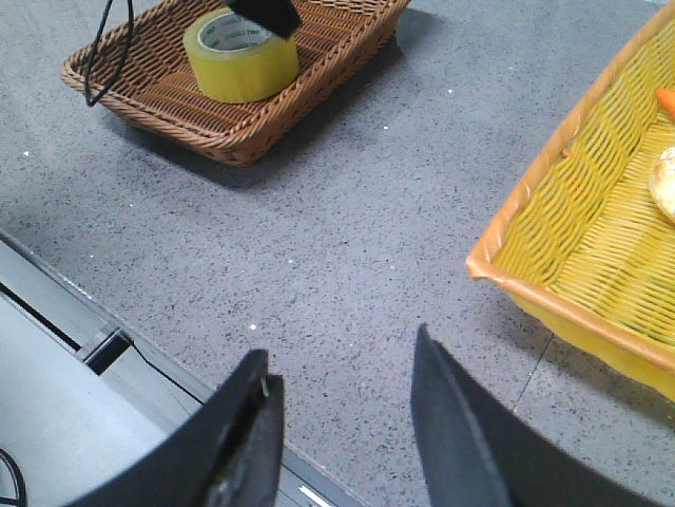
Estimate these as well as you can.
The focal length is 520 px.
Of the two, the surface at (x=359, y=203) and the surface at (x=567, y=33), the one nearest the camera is the surface at (x=359, y=203).
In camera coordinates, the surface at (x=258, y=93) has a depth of 52 cm.
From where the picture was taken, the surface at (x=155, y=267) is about 42 cm away.
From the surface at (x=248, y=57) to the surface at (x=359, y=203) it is 18 cm.
